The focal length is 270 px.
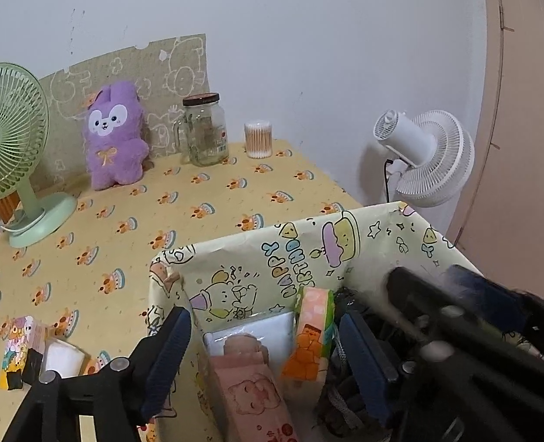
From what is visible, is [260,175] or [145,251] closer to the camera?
[145,251]

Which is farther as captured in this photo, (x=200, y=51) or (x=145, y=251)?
(x=200, y=51)

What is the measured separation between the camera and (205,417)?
0.11 metres

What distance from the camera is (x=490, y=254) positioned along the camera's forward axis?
89.0cm

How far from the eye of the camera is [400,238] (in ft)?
0.66

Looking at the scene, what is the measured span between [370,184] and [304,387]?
0.82 m

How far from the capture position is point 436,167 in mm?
572

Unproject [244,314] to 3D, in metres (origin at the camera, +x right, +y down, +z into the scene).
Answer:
(-0.020, 0.071, 0.195)

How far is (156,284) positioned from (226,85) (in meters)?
0.54

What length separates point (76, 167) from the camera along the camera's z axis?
512mm

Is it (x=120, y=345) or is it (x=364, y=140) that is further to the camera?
(x=364, y=140)

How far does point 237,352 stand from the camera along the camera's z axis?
0.17 m

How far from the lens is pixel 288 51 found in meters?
0.55

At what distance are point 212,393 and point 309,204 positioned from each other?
29.0 centimetres

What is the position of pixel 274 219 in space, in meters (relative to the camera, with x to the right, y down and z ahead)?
(0.003, -0.002, 0.353)

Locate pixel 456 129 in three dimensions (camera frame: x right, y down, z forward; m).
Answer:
(0.463, -0.238, 0.530)

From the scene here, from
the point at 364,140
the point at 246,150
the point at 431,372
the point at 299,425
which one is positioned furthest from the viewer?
the point at 364,140

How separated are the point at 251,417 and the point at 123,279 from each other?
220 mm

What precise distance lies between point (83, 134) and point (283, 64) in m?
0.49

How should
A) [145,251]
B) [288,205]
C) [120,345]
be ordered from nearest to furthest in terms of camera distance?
[120,345]
[145,251]
[288,205]

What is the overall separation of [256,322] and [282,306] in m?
0.03

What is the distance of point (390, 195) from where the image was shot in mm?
691

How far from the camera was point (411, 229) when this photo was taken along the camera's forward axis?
18.7cm
